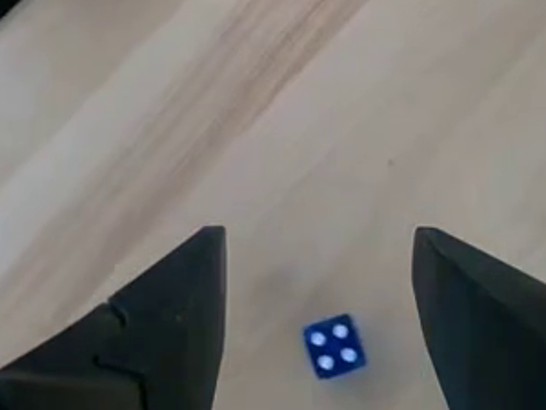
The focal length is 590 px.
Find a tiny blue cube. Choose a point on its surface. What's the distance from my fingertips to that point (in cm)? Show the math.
Where the fingertips would meet: pixel (329, 250), depth ~ 10.9 cm
Tiny blue cube: pixel (330, 347), depth ~ 14.8 cm
Forward = object depth - fingertip depth = 14.8 - 10.9 = 3.9 cm
Right of the fingertips ~ 0.4 cm
Down from the fingertips ~ 3.1 cm
Total distance = sqrt(forward**2 + right**2 + down**2) = sqrt(3.9**2 + 0.4**2 + 3.1**2) = 5.0 cm
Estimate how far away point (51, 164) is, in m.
0.19
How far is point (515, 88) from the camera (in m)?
0.18
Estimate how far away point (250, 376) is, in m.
0.16
